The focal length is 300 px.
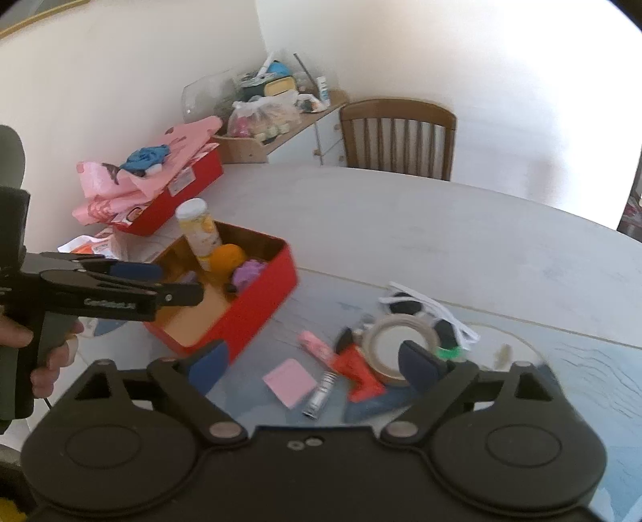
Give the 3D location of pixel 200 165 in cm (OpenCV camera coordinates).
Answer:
(-27.1, -26.0, 64.7)

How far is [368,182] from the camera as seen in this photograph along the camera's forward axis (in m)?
0.56

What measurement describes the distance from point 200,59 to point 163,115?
261 mm

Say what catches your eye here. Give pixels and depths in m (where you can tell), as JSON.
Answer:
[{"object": "red tin tray", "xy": [261, 305], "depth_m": 0.344}, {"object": "silver tube", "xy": [321, 394], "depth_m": 0.276}, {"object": "pink sticky note", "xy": [290, 382], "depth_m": 0.292}, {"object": "cluttered sideboard", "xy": [281, 121], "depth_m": 0.781}, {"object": "tape roll", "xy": [395, 345]}, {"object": "wooden chair", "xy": [397, 137], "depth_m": 1.046}]

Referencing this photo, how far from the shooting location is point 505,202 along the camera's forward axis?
17.93 inches

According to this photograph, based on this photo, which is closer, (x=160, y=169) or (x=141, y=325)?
(x=141, y=325)

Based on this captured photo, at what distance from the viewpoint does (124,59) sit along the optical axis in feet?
1.76

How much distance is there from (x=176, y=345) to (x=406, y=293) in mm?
272

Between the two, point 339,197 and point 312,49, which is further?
point 312,49

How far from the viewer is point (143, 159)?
1.676ft

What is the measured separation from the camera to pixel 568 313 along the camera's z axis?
0.28m

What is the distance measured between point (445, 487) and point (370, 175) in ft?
1.97

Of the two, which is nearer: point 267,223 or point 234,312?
point 234,312

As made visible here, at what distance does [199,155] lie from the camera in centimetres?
56.1

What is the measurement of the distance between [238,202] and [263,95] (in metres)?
0.51

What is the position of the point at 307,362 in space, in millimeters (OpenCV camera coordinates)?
(-7, 95, 314)

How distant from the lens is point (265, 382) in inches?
11.92

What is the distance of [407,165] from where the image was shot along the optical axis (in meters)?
1.10
